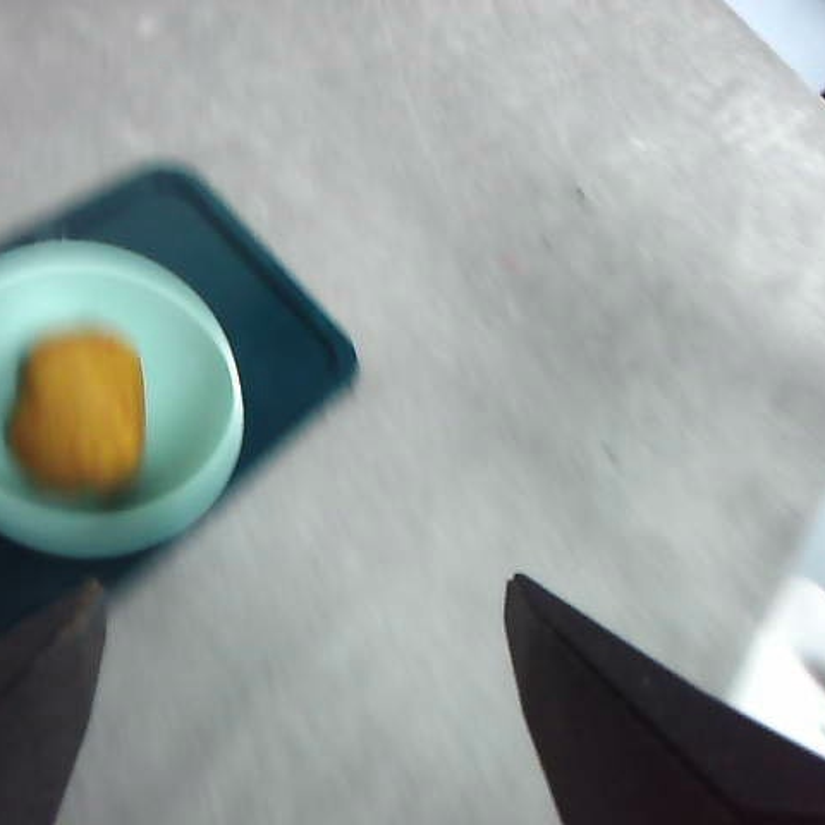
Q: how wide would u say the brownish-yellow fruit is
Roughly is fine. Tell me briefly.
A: Close to 5 cm.
